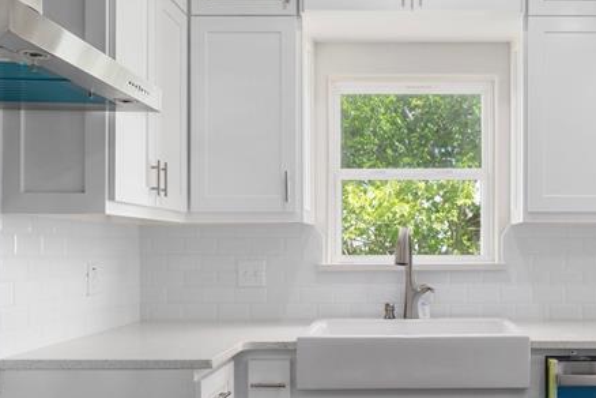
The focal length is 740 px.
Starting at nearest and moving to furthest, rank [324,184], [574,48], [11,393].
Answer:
1. [11,393]
2. [574,48]
3. [324,184]

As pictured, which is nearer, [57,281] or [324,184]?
[57,281]

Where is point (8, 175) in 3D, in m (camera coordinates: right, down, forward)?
(-0.81, -0.06, 2.29)

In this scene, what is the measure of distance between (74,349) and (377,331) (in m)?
1.14

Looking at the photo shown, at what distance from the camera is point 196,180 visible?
2923 millimetres

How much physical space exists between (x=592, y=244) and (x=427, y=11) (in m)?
1.19

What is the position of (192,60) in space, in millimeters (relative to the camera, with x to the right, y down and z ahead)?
(-379, -514, 2947)

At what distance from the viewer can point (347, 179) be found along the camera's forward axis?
3.35 meters

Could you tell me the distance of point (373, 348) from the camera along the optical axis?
7.99 ft

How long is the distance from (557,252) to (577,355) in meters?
0.70

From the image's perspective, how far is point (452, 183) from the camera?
3285mm

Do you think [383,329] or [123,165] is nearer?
[123,165]

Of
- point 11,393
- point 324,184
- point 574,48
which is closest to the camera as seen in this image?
point 11,393

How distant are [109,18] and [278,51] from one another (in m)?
0.81

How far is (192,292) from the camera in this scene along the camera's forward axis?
10.6 ft

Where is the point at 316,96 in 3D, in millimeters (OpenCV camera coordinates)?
(96, -452, 3371)

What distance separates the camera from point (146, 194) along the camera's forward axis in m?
2.52

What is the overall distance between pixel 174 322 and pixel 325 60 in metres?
1.30

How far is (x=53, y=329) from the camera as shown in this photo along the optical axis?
8.24 ft

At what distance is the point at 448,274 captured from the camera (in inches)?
123

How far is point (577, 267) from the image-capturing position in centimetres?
302

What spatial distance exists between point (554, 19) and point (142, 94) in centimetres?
164

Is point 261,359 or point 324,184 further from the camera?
point 324,184
